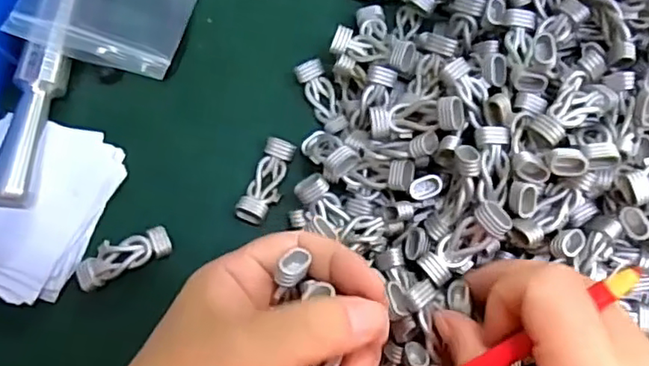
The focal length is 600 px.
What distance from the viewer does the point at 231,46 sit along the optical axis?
0.329 metres

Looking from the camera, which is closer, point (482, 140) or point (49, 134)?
point (482, 140)

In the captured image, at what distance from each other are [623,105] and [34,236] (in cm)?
28.7

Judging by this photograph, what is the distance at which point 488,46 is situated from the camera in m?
0.286

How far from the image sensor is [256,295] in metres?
0.226

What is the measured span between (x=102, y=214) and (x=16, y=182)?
0.138ft

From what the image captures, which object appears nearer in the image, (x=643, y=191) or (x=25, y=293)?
(x=643, y=191)

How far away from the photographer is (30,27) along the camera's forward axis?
0.307 metres

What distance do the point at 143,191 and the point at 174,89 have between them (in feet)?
0.186

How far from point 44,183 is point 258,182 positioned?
106mm

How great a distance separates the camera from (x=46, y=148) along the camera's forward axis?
305mm

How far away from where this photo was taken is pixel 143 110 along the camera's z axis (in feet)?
1.052

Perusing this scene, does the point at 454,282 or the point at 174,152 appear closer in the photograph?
the point at 454,282

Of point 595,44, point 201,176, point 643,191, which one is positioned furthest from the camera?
point 201,176

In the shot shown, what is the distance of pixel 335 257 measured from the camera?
0.751ft

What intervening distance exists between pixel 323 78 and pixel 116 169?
11.6cm

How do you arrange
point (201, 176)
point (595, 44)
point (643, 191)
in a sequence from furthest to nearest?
1. point (201, 176)
2. point (595, 44)
3. point (643, 191)

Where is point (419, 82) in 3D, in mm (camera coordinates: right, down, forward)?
(48, -50, 295)

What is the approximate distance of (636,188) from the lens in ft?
0.831

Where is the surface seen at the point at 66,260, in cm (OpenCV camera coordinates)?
(-12.5, 3.7, 29.8)

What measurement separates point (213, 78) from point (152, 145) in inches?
1.91

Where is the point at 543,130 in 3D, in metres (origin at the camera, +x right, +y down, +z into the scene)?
(0.096, -0.023, 0.255)

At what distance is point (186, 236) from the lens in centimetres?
30.1
